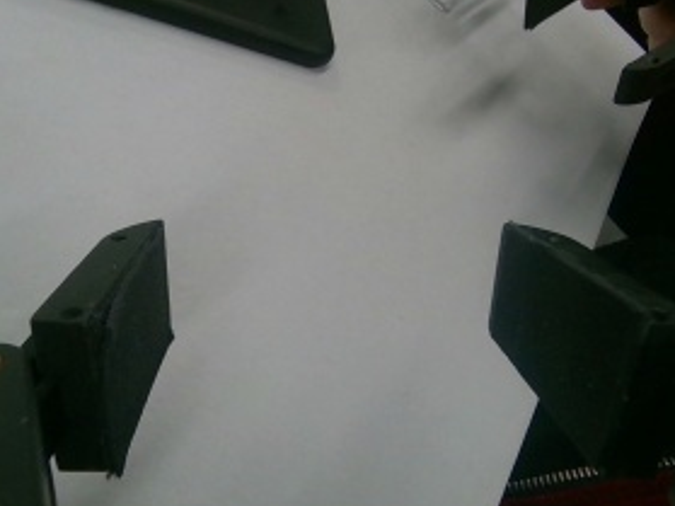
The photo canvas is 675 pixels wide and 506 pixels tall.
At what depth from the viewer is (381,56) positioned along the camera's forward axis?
0.289m

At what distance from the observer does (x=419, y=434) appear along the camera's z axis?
0.193m

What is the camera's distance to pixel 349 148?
0.794 ft

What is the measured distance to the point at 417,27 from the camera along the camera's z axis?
324mm

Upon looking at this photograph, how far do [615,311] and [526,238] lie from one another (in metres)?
0.024

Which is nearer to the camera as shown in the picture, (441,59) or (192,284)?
(192,284)

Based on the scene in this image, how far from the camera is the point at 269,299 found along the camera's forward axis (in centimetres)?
18.4

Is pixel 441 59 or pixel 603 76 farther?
pixel 603 76

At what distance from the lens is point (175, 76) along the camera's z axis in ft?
0.674

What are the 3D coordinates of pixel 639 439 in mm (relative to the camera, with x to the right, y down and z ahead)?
(43, 27, 80)

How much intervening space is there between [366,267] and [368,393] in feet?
0.167

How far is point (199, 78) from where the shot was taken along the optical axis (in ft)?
0.697

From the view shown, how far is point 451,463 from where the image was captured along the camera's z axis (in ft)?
0.639

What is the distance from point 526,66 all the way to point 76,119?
31.0cm

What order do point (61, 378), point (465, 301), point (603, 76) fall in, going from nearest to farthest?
point (61, 378)
point (465, 301)
point (603, 76)

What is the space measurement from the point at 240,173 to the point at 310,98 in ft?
0.208

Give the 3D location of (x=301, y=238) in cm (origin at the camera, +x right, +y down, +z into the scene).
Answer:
(-1.5, -0.6, 20.4)

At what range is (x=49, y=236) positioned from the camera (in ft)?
0.496

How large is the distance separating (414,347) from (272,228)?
73 millimetres

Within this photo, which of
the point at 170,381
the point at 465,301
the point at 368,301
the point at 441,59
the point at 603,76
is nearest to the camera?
the point at 170,381

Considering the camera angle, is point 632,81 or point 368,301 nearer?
point 368,301

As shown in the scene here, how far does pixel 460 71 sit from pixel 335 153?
0.446 ft

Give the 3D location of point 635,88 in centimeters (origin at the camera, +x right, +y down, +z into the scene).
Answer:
(12.8, -7.2, 24.2)
